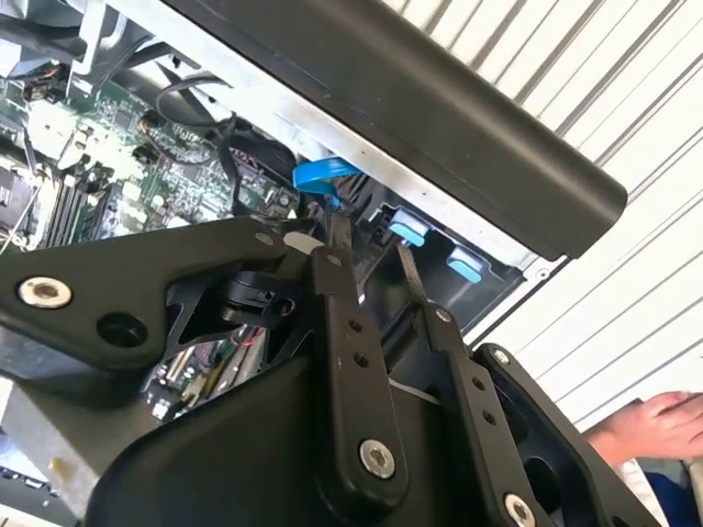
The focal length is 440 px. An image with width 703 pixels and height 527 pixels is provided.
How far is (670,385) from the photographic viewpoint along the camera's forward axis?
540 millimetres

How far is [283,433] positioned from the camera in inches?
2.77

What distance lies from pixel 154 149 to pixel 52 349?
0.305 meters

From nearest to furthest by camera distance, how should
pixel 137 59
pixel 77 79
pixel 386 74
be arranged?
pixel 386 74, pixel 77 79, pixel 137 59

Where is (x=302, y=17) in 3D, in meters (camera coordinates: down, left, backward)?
(-0.079, 0.015, -0.139)

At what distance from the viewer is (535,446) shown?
0.098 m

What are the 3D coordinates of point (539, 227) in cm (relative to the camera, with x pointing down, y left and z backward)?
(-1.3, -7.3, -16.7)

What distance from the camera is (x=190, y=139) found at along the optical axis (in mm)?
323

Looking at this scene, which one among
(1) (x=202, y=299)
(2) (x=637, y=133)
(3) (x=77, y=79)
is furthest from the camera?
(2) (x=637, y=133)

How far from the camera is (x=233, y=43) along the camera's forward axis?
145mm

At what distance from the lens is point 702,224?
0.325 m

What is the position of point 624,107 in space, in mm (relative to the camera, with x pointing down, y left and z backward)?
(-105, -186, -291)

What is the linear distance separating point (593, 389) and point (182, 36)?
1.508ft

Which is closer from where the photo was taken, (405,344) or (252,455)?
(252,455)

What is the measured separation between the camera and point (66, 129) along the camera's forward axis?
0.330m

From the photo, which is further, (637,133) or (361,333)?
(637,133)

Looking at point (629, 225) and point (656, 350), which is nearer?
point (629, 225)

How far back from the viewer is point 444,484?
0.244ft

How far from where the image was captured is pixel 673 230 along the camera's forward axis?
1.082 feet

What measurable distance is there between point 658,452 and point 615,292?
40.3 cm

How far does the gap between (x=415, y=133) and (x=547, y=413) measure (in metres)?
0.099

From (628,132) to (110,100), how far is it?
370 millimetres

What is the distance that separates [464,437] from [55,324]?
0.070m
